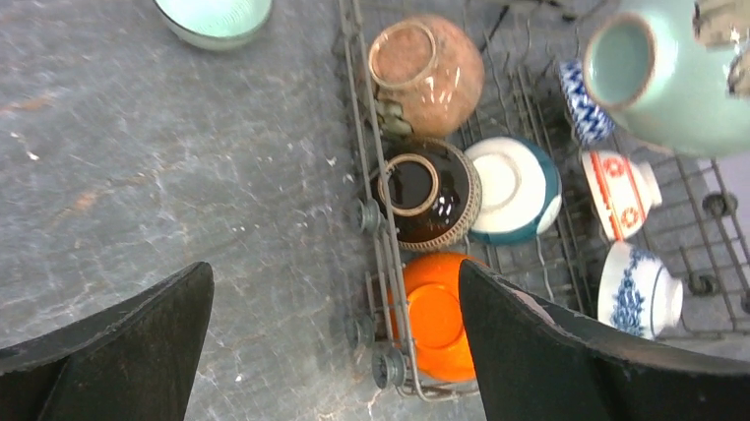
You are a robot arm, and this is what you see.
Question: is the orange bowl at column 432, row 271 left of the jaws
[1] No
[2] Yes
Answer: [1] No

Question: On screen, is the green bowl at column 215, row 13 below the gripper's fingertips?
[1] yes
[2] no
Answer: [2] no

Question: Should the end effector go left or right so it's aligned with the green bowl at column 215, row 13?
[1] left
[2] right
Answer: [1] left

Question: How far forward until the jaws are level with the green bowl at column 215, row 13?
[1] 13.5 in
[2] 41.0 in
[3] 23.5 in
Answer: [1] 13.5 in

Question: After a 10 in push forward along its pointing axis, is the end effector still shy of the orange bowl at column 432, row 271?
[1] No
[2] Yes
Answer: [1] No

